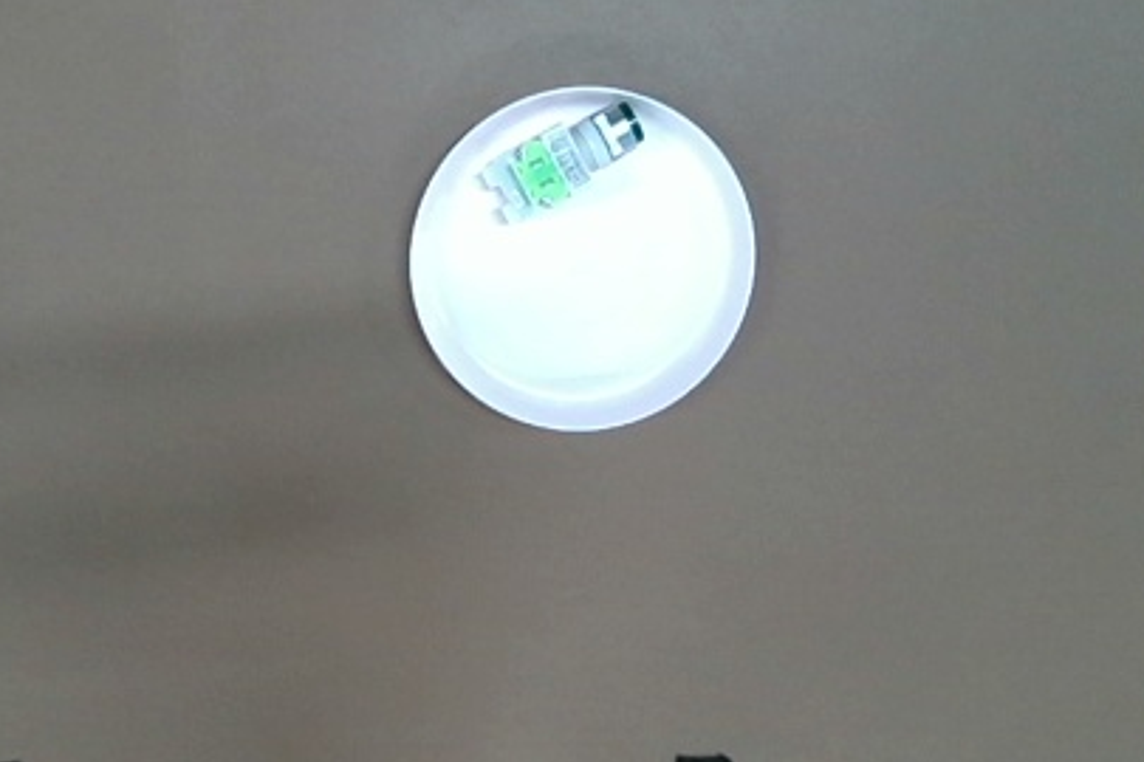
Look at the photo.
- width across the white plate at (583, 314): 18 centimetres
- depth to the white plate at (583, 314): 61 centimetres
